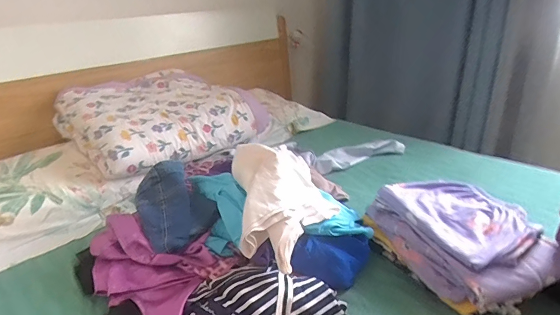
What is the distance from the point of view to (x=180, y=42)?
155.9 cm

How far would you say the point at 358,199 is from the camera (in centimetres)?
110.3

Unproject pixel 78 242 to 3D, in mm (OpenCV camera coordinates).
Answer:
(-485, 204, 923)

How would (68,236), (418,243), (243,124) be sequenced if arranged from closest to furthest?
1. (418,243)
2. (68,236)
3. (243,124)

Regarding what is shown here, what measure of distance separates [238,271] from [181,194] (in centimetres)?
22.9

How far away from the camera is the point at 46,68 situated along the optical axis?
1414 millimetres

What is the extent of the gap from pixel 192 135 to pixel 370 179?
55.8cm

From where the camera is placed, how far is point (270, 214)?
0.686 m

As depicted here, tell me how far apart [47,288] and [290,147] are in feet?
2.603

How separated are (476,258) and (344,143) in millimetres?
912

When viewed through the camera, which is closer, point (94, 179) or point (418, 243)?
point (418, 243)

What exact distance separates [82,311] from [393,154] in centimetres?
99.9

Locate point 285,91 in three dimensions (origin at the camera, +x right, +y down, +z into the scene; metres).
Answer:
(0.027, -0.338, 1.973)

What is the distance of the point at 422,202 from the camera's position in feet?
2.680

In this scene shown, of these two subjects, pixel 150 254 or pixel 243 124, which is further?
pixel 243 124

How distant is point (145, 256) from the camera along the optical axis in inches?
29.54

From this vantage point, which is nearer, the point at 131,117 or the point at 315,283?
the point at 315,283

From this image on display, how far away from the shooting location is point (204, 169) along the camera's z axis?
3.506 feet

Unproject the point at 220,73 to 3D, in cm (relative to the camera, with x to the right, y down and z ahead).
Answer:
(-26.4, -36.8, 169.2)

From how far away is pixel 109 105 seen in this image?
3.836ft

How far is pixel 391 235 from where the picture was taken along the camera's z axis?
801 millimetres

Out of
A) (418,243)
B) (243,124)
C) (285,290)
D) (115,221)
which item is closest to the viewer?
(285,290)

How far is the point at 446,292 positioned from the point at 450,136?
150.8 cm
